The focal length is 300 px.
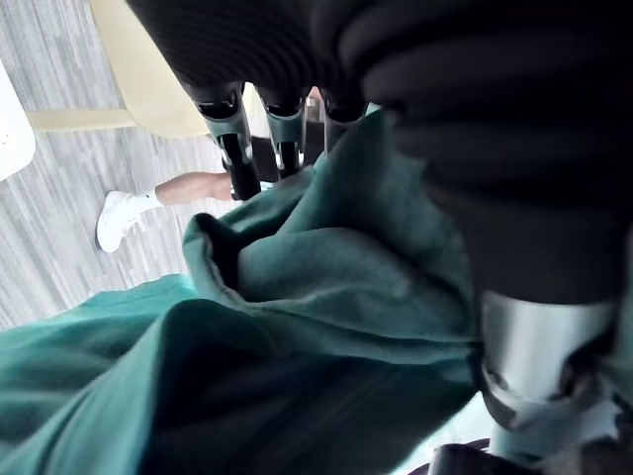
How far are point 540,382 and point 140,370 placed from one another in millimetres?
90

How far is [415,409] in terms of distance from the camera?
0.264ft

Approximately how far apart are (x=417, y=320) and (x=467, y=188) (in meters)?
0.039

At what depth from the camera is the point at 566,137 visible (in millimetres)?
46

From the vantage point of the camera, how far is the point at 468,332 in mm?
77

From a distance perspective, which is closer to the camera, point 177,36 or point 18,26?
point 177,36

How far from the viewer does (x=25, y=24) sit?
807 millimetres

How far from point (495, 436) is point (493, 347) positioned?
32 mm

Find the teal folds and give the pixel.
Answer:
(326, 298)

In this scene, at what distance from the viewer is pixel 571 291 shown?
0.179 feet

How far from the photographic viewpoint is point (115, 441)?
0.065 meters

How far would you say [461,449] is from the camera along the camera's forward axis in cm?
8.1

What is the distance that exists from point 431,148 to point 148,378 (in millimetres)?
80

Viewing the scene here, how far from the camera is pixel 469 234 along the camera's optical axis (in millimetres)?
62

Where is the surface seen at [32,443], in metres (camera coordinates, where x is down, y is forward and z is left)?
(0.046, 0.069, 0.069)

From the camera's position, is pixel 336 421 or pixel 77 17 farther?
pixel 77 17

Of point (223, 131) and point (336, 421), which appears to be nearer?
point (336, 421)

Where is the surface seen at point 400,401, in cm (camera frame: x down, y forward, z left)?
(4.2, 8.1, -2.0)
